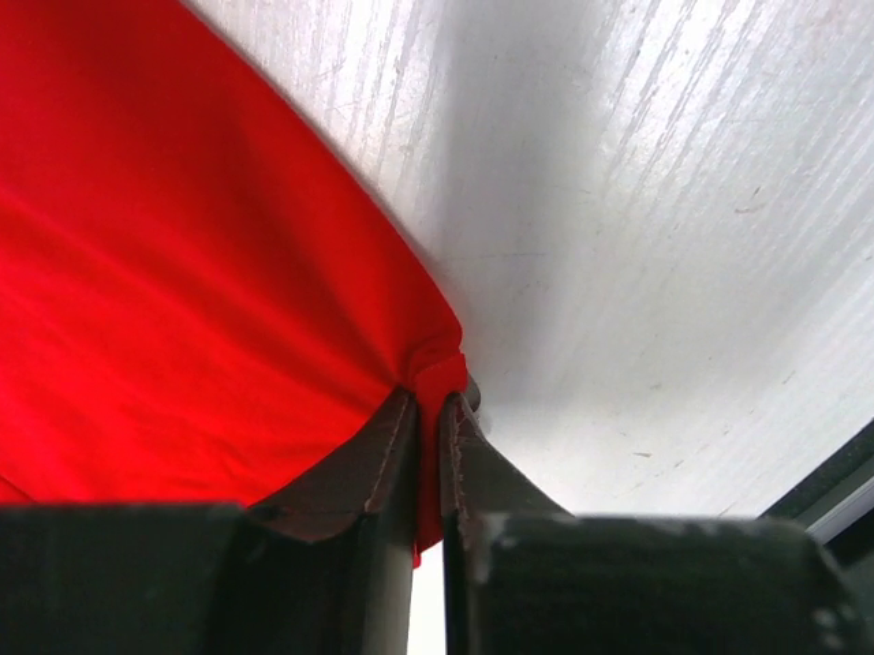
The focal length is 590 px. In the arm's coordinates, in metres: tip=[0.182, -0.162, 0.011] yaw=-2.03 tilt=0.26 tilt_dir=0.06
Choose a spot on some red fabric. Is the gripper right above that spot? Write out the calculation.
Red fabric: at (163, 306)
Spot straight below the gripper: (434, 387)
Gap right in the picture: about -0.061 m
Gap up in the picture: about 0.027 m
Picture right, in the arm's axes = (cos(yaw), sin(yaw)) = (cos(-2.03), sin(-2.03)) = (-0.443, -0.896)
Picture up, in the arm's axes = (-sin(yaw), cos(yaw)) = (0.896, -0.443)
Move = gap right * picture right + gap up * picture up = -0.061 * (-0.443, -0.896) + 0.027 * (0.896, -0.443) = (0.051, 0.043) m
New position = tip + move = (0.182, -0.162) + (0.051, 0.043) = (0.233, -0.119) m
Length of the move = sqrt(0.051^2 + 0.043^2) = 0.067 m
Lined up (within 0.02 m)? 0.067 >= 0.02, so no
